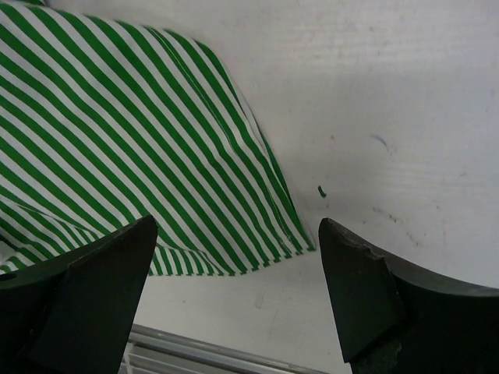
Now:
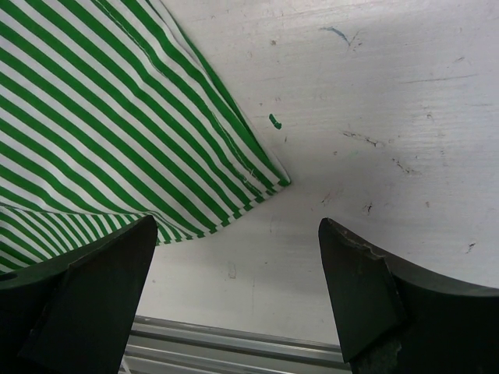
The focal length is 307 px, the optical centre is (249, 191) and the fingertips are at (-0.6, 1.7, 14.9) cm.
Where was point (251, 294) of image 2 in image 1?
[271, 323]
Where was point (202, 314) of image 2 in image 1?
[221, 335]
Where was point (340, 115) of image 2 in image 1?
[373, 196]
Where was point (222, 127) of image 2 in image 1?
[272, 199]
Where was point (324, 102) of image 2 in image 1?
[362, 184]
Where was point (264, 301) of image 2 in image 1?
[281, 330]
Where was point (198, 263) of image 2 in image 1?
[225, 296]
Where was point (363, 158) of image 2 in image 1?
[385, 229]
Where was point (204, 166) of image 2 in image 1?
[249, 224]
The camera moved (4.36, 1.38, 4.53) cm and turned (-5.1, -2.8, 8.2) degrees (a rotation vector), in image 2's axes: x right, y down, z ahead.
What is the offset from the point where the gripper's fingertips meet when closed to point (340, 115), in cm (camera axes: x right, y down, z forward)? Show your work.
Same point in image 1: (373, 196)
Lens distortion: small
With the camera's turn undone = (373, 196) rotated by (5.1, 2.8, -8.2) degrees = (389, 149)
Parallax in x = 389 - 340 = 49 px
Pixels from centre = 389 - 249 = 140 px
Depth = (focal length · move right - pixels from centre · move ahead) / parallax = (307 · 4.36 - 140 · 4.53) / 49 = (1338.52 - 634.2) / 49 = 704.32 / 49 = 14.4 cm
Right of the camera = (x - centre x) · depth / focal length = (340 - 249) · 14.4 / 307 = 4.3 cm
Down from the camera = (y - centre y) · depth / focal length = (115 - 191) · 14.4 / 307 = -3.6 cm
From the fingertips = (right, down, depth) - fingertips = (4.3, -3.6, 14.4) - (-0.6, 1.7, 14.9) = (4.9, -5.3, -0.5) cm
Between the fingers? no
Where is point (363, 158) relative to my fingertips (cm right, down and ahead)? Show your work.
Same point in image 1: (385, 229)
Lens distortion: small
With the camera's turn undone = (385, 229) rotated by (5.1, 2.8, -8.2) degrees = (405, 181)
Parallax in x = 405 - 363 = 42 px
Pixels from centre = 405 - 249 = 156 px
Depth = (focal length · move right - pixels from centre · move ahead) / parallax = (307 · 4.36 - 156 · 4.53) / 42 = (1338.52 - 706.68) / 42 = 631.84 / 42 = 15.0 cm
Right of the camera = (x - centre x) · depth / focal length = (363 - 249) · 15.0 / 307 = 5.6 cm
Down from the camera = (y - centre y) · depth / focal length = (158 - 191) · 15.0 / 307 = -1.6 cm
From the fingertips = (right, down, depth) - fingertips = (5.6, -1.6, 15.0) - (-0.6, 1.7, 14.9) = (6.2, -3.3, 0.1) cm
Between the fingers? no
